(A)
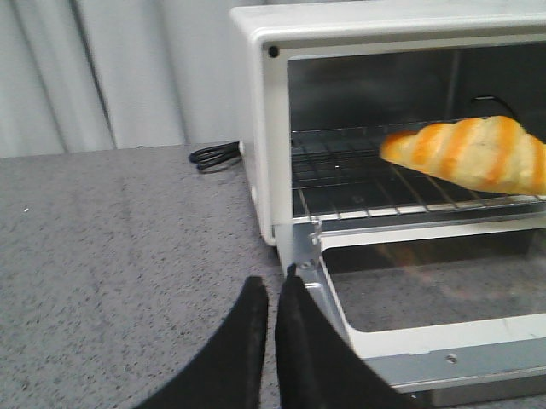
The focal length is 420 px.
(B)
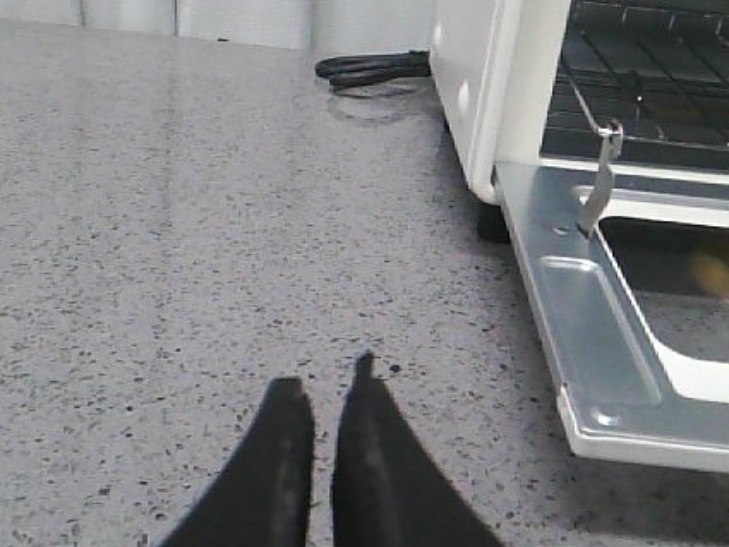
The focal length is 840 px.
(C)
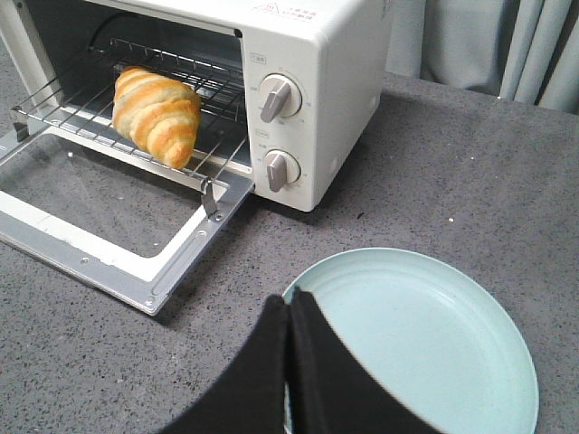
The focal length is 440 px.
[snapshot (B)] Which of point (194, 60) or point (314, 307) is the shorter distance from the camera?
point (314, 307)
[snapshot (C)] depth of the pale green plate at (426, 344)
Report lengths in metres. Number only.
0.359
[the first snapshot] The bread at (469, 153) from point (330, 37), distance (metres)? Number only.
0.141
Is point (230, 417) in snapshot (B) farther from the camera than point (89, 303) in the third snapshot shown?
No.
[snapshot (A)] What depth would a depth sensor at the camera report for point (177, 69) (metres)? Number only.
0.616
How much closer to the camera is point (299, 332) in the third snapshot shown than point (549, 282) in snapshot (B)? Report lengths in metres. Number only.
0.177
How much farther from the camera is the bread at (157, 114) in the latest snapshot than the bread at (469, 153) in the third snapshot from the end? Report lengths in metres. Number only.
0.068
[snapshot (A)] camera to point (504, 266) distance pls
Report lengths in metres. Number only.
0.372
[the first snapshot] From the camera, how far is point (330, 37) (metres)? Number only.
0.286
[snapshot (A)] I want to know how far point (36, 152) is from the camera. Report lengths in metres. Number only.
0.627
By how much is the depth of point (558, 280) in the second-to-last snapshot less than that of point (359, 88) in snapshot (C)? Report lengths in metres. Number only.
0.159
